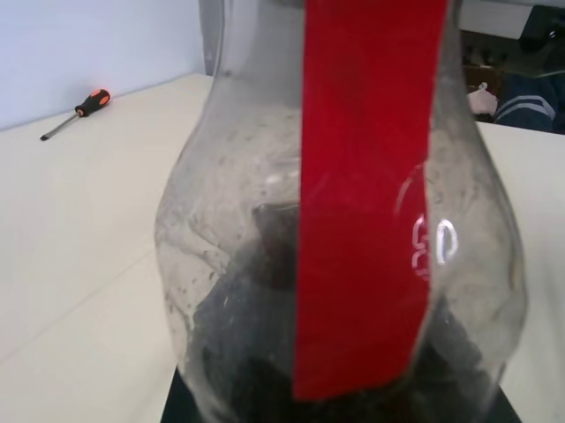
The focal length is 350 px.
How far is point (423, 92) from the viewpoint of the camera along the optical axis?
2.47 inches

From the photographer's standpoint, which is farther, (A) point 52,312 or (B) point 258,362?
(A) point 52,312

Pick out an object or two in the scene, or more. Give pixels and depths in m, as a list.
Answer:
- screwdriver [92, 103]: 0.578 m
- red label strip [367, 202]: 0.063 m

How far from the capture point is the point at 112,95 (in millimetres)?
648

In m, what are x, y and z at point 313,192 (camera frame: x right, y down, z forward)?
(0.006, -0.004, 0.063)

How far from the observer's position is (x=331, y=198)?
0.06 m

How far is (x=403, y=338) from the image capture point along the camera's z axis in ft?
0.21

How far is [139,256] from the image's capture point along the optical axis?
0.29 meters

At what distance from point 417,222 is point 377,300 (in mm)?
16

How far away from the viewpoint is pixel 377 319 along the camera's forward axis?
2.50 inches

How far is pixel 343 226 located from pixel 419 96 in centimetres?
2.7

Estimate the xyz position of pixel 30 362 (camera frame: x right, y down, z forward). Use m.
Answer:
(-0.157, 0.093, 0.216)

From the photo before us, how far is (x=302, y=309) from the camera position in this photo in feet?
0.21

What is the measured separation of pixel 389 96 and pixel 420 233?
0.03m

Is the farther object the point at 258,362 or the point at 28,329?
the point at 28,329

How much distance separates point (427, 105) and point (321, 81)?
0.02 m

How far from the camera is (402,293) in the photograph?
0.211 ft

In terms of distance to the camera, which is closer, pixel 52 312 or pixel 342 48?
pixel 342 48
